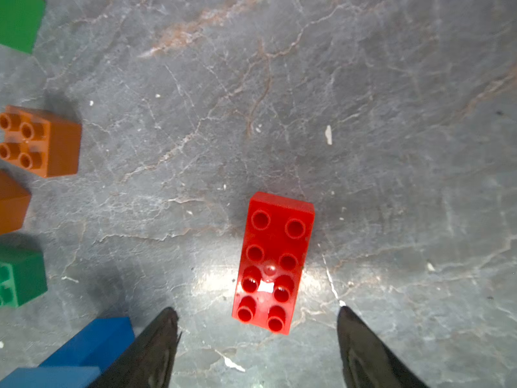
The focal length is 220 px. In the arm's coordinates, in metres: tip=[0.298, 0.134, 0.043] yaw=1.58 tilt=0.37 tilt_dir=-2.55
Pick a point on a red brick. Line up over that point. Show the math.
Red brick: at (272, 262)
Where the gripper would land: (263, 299)
Gap right in the picture ≈ 0.003 m
Gap up in the picture ≈ 0.019 m
Picture right, in the arm's axes = (cos(yaw), sin(yaw)) = (cos(1.58), sin(1.58)) = (-0.009, 1.000)
Picture up, in the arm's axes = (-sin(yaw), cos(yaw)) = (-1.000, -0.009)
Move = gap right × picture right + gap up × picture up = 0.003 × (-0.009, 1.000) + 0.019 × (-1.000, -0.009) = (-0.019, 0.003) m
New position = tip + move = (0.298, 0.134) + (-0.019, 0.003) = (0.279, 0.137) m
Length of the move = √((-0.019)² + 0.003²) = 0.019 m
Lined up before moving (within 0.02 m)? 0.019 < 0.02, so yes
